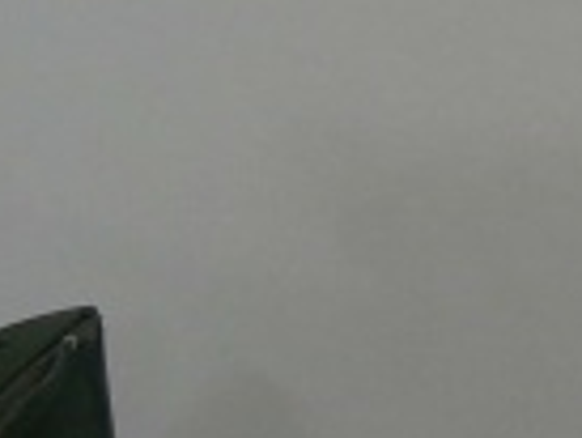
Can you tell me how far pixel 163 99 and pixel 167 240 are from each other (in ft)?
0.09

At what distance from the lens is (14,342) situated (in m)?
0.08

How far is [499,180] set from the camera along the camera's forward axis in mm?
123

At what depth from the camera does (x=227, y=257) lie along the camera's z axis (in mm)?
122

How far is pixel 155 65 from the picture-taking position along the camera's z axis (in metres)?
0.15

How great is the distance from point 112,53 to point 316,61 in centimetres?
3.2

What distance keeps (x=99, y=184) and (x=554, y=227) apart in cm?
6.2

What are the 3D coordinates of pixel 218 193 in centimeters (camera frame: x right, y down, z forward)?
(-0.9, -0.3, 12.9)

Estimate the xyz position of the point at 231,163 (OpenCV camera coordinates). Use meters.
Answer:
(-0.008, -0.007, 0.132)

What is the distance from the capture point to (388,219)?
12.2 cm

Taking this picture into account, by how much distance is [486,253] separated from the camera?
0.12 meters

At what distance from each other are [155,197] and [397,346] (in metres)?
0.04

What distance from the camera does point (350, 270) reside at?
0.385 feet

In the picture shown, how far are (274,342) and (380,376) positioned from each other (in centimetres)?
1.4

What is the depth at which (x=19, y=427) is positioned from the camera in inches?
2.90

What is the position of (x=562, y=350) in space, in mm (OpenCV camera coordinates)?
(32, 15, 105)

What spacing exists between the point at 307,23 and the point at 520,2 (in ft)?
0.11

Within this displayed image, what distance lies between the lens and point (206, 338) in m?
0.11
